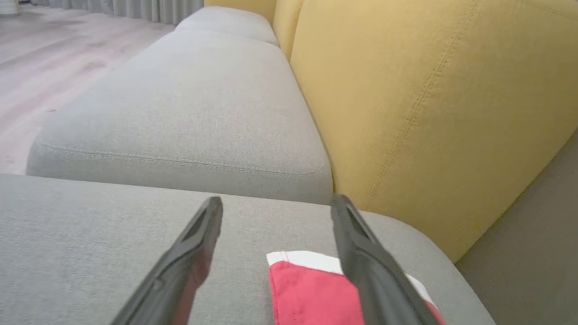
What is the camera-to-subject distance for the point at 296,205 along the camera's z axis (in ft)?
1.23

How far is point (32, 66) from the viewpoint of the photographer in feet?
4.66

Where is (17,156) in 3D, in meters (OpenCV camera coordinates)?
(-0.903, -0.023, 0.817)

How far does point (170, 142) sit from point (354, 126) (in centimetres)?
33.2

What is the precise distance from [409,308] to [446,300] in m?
0.29

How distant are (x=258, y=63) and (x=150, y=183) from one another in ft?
2.07

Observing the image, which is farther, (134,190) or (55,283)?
(134,190)

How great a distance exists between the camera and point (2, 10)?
215.3cm

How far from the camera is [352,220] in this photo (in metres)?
0.10

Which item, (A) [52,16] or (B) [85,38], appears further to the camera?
(A) [52,16]

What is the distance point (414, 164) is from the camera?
0.43 m

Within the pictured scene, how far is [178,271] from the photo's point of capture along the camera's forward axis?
0.07 meters

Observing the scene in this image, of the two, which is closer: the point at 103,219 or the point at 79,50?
the point at 103,219

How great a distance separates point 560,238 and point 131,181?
0.71m

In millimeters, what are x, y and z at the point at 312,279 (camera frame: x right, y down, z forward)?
(19, 93, 208)

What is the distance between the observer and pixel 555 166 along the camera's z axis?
1.478 feet

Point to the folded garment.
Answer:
[313,314]

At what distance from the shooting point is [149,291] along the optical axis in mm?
61
